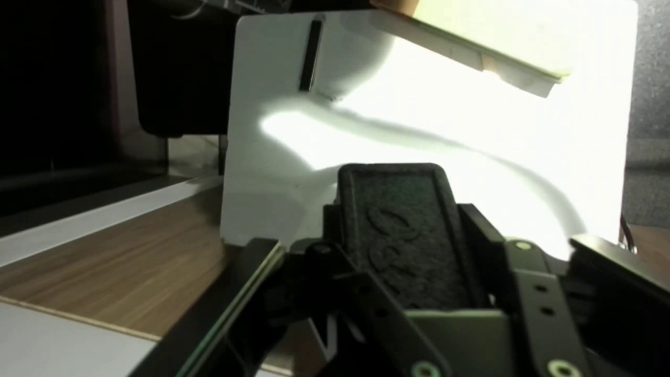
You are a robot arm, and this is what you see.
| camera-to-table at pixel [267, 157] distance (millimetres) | 331 |
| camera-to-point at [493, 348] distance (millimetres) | 85 |
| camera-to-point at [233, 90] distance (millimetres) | 344 |
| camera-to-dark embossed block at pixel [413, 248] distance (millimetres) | 143 |
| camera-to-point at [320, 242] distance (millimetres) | 127 |
